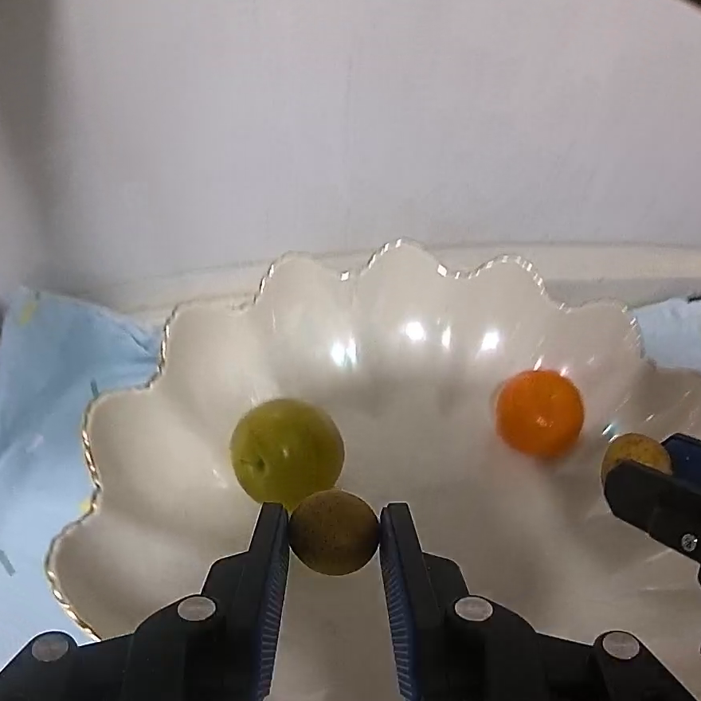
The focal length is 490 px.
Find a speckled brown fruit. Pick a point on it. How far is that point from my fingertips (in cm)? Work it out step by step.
Where the fingertips would meet: pixel (332, 519), depth ≈ 13.1 cm
Speckled brown fruit: pixel (334, 533), depth ≈ 11.1 cm
Forward = object depth − fingertip depth = 11.1 − 13.1 = -2.0 cm
Right of the fingertips ≈ 0.0 cm
Down from the fingertips ≈ -0.2 cm
Straight-line distance = √(forward² + right² + down²) = √((-2.0)² + 0.0² + (-0.2)²) = 2.0 cm
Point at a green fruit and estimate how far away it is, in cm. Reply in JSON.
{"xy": [286, 449], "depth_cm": 19.2}
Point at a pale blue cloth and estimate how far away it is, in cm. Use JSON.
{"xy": [37, 425], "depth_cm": 23.9}
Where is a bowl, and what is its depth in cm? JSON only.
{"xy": [499, 346], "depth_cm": 25.1}
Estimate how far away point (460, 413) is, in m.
0.251
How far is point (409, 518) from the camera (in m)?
0.111
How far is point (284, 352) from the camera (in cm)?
24.1
